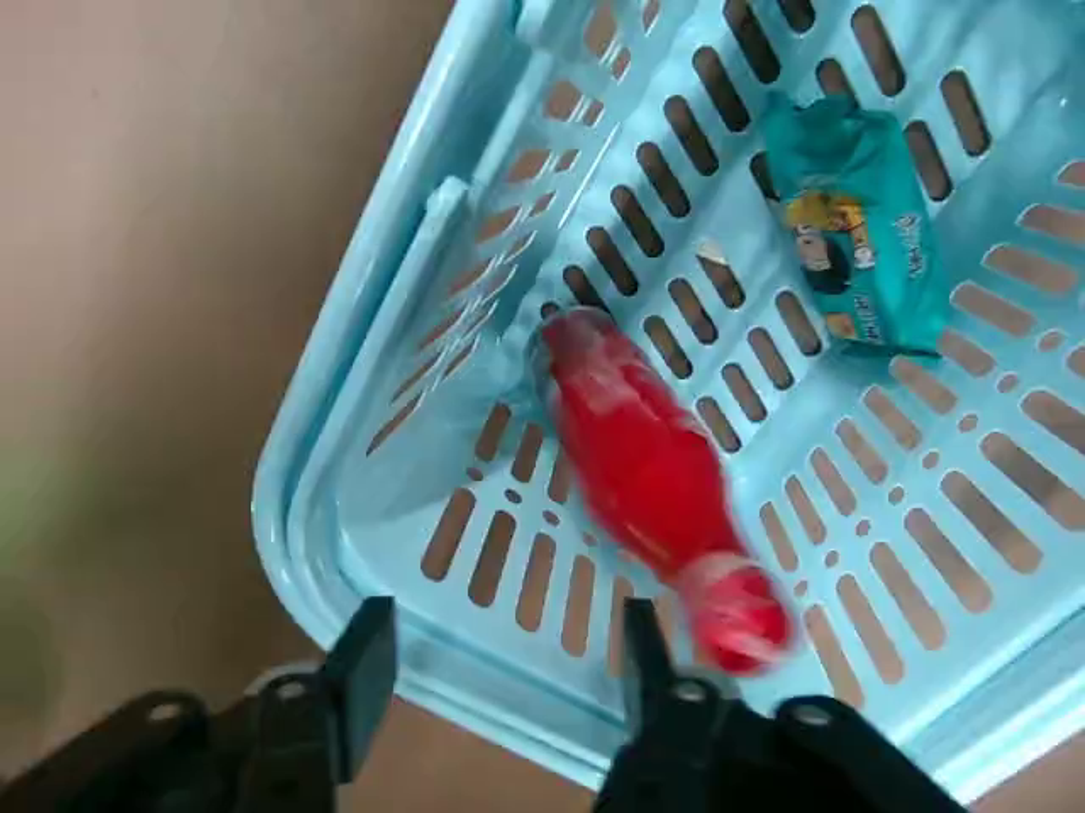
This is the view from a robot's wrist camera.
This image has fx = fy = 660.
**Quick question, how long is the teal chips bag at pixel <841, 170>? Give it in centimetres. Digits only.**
10.9

